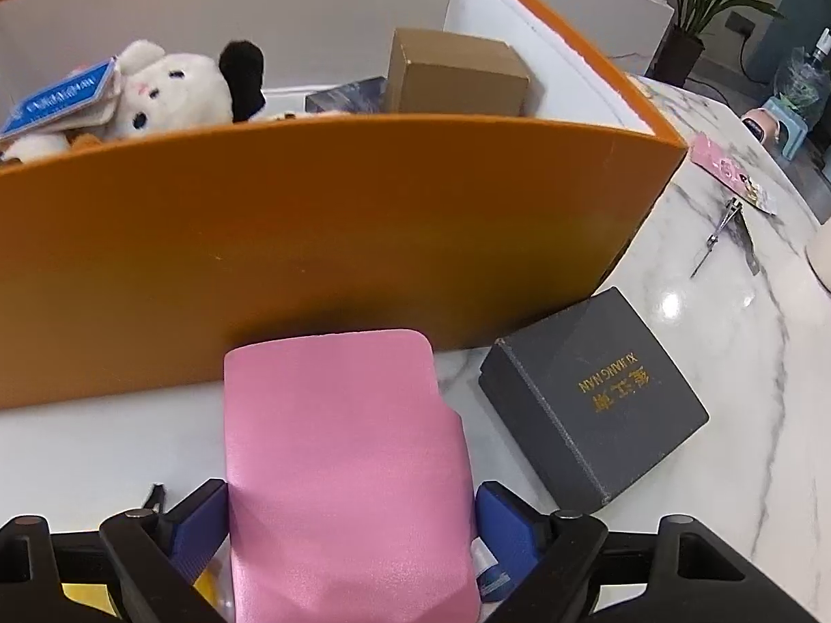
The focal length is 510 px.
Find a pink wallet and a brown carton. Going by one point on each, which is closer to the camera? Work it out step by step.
Pink wallet: at (346, 479), depth ≈ 14.0 cm
Brown carton: at (457, 72), depth ≈ 19.7 cm
Compare the depths: 14.0 < 19.7
Closer to the camera: pink wallet
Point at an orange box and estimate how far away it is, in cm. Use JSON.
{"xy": [231, 268], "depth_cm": 14.4}
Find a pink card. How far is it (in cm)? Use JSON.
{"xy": [732, 175], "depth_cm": 34.6}
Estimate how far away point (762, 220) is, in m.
0.33
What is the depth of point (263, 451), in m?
0.15
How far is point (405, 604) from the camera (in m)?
0.12
